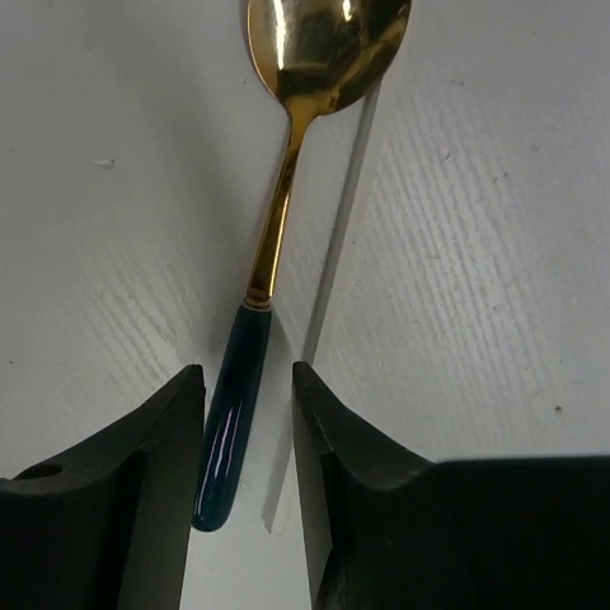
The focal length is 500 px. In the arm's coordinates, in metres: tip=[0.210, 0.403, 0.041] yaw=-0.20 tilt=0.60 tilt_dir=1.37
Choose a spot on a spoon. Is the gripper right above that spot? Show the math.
Spoon: at (320, 51)
Spot straight below the gripper: (248, 364)
Offset right in the image ≈ 0.022 m
Offset up in the image ≈ 0.088 m
Image right, in the arm's axes = (cos(yaw), sin(yaw)) = (cos(-0.20), sin(-0.20)) = (0.980, -0.199)
Image up, in the arm's axes = (-sin(yaw), cos(yaw)) = (0.199, 0.980)
Move = offset right × image right + offset up × image up = 0.022 × (0.980, -0.199) + 0.088 × (0.199, 0.980) = (0.039, 0.082) m
New position = tip + move = (0.210, 0.403) + (0.039, 0.082) = (0.249, 0.485) m
Length of the move = √(0.039² + 0.082²) = 0.091 m
Lined up (within 0.02 m)? 0.091 ≥ 0.02, so no
